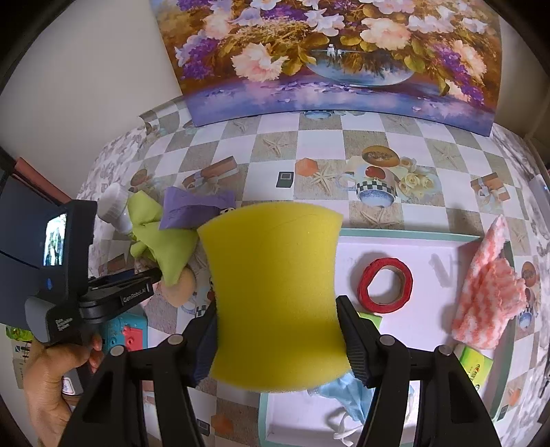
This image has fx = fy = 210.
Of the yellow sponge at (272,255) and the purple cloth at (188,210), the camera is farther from the purple cloth.
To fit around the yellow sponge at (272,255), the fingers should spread 5.6 cm.
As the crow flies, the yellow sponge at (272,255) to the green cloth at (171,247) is 18.8 cm.
